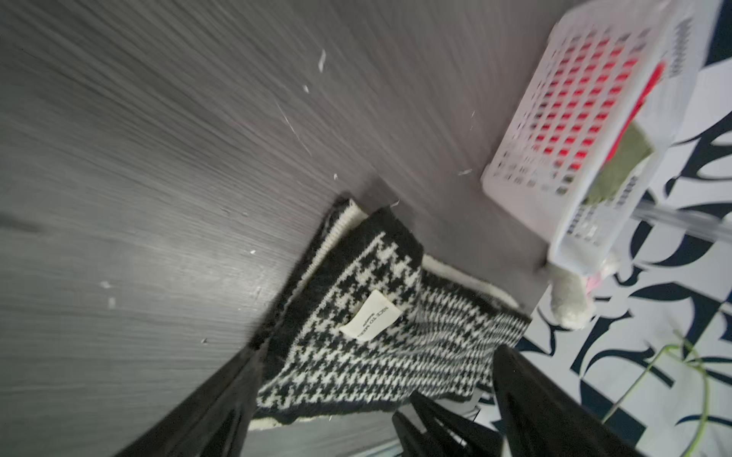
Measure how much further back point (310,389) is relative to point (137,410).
Around 7.7 cm
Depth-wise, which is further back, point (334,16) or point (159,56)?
Point (334,16)
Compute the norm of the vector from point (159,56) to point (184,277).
Around 10.5 cm
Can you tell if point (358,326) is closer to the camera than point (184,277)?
No
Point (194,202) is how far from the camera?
Around 13.6 cm
